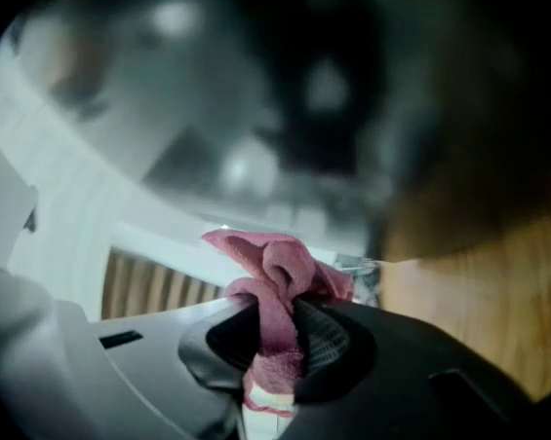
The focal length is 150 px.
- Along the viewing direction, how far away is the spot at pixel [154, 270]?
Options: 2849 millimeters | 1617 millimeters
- 1617 millimeters
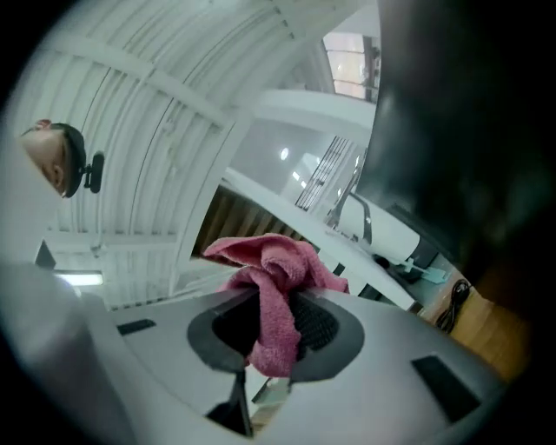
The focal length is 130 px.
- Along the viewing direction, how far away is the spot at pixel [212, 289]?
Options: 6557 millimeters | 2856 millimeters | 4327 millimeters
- 2856 millimeters
